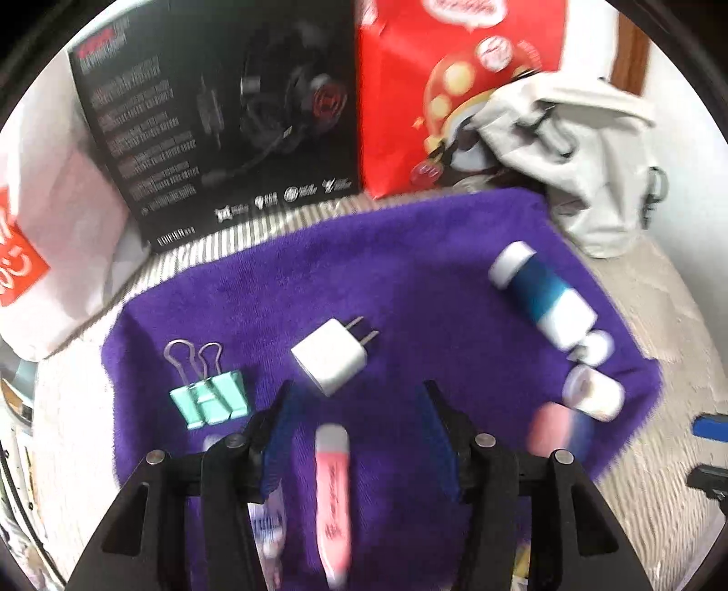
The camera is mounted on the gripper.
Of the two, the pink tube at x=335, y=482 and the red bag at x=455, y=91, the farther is the red bag.
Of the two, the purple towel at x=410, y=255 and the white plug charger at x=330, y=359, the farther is the purple towel.
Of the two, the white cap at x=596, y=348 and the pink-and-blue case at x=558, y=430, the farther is the white cap.
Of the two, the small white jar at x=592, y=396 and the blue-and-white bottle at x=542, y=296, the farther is the blue-and-white bottle.
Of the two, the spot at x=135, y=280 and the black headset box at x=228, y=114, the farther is the spot at x=135, y=280.
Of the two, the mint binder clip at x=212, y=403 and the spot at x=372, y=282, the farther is the spot at x=372, y=282.
